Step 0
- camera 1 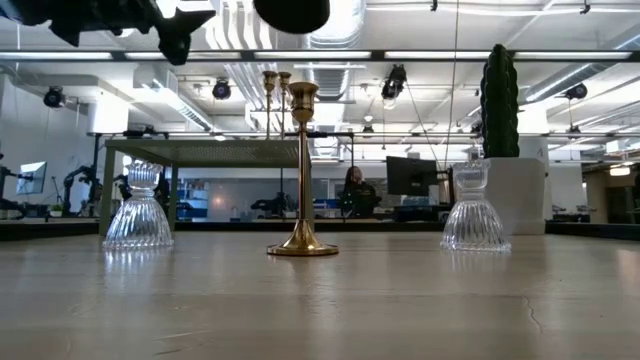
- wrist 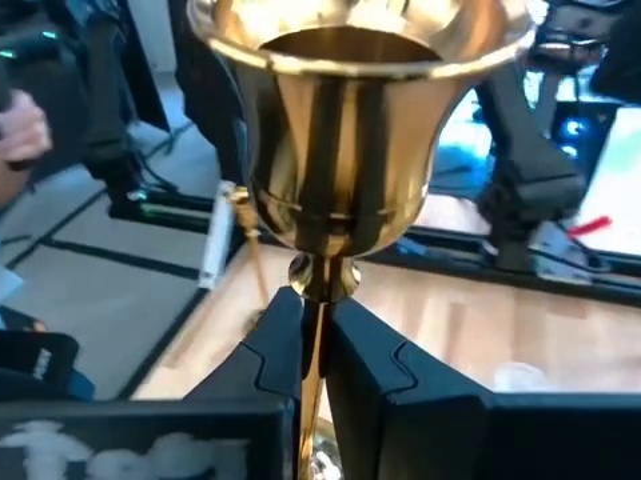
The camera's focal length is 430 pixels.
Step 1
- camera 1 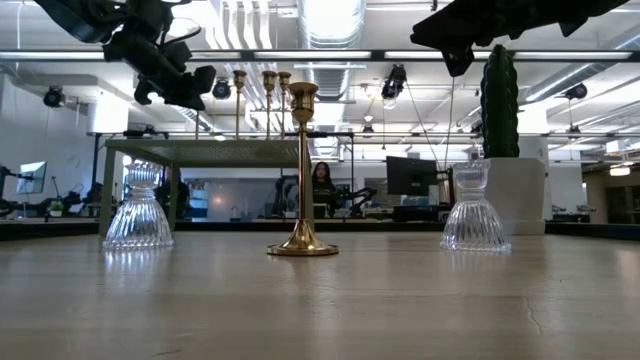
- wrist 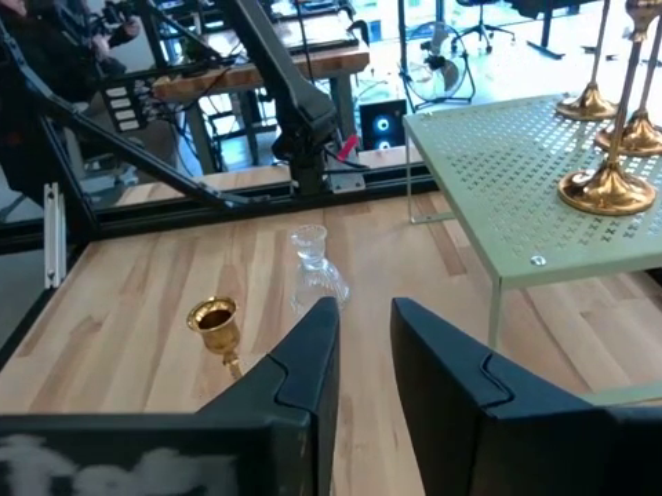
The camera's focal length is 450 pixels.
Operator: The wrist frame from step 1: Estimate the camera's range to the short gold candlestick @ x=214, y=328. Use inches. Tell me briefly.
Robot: 10.9 in or so.
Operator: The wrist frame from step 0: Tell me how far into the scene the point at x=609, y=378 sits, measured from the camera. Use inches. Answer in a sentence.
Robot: The depth is 17.8 in.
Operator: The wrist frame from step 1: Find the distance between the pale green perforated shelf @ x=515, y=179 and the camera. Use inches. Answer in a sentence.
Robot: Its depth is about 15.4 in.
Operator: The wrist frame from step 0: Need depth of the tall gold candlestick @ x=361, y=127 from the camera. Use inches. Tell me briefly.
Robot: About 2.5 in from the camera.
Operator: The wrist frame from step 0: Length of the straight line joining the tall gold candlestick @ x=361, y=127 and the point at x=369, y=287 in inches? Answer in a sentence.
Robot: That's roughly 20.4 in.
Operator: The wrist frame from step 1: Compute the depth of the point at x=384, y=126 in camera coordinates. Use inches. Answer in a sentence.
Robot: The point at x=384, y=126 sits about 88.1 in away.
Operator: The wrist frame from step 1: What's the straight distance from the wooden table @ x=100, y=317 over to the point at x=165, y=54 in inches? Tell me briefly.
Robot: Around 57.9 in, point to point.
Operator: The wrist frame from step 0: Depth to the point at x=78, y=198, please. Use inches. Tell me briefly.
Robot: Estimated at 97.4 in.
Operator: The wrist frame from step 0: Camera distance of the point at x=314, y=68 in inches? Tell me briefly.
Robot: Around 2.2 in.
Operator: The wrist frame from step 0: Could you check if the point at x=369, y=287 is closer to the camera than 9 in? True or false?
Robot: false
